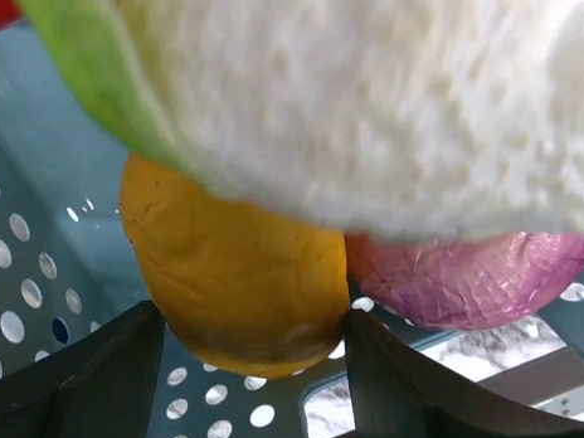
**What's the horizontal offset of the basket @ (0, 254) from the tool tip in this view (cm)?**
7.0cm to the left

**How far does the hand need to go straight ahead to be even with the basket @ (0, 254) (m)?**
about 0.008m

